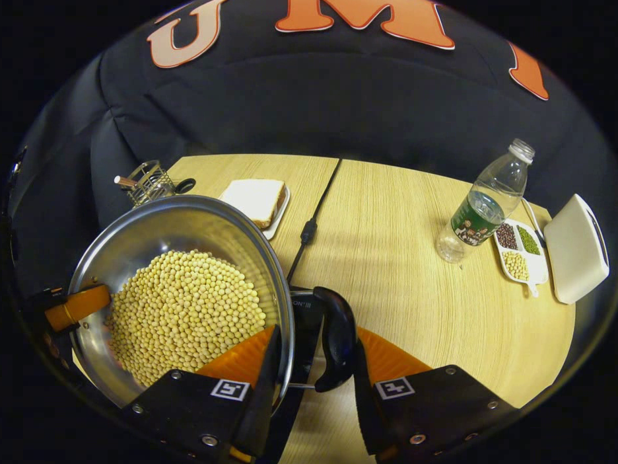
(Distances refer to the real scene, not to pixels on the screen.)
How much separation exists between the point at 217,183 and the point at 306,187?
0.640ft

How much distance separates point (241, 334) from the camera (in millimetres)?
160

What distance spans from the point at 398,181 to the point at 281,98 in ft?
1.062

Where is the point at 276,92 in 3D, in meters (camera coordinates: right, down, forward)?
(-0.069, -0.341, 0.361)

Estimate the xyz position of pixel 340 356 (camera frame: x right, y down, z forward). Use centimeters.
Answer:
(1.7, 7.8, 9.7)

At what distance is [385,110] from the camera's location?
1.155 ft

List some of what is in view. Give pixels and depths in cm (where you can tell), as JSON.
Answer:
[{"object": "pot", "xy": [177, 223], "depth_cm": 19.0}, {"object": "black cable", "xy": [311, 224]}, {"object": "plastic bottle", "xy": [483, 203], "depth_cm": 17.9}, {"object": "white box", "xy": [575, 249]}]

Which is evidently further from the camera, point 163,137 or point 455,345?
point 163,137

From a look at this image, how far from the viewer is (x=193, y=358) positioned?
0.456ft

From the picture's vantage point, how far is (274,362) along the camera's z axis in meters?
0.091

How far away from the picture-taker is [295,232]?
12.75 inches

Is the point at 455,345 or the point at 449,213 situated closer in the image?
the point at 455,345

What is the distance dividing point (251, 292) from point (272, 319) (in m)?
0.043

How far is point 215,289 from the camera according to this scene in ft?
0.621

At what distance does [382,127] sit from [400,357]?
0.466 metres

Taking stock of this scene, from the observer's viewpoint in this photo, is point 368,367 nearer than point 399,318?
Yes

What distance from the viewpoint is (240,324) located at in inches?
6.49

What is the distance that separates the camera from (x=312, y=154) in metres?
0.498
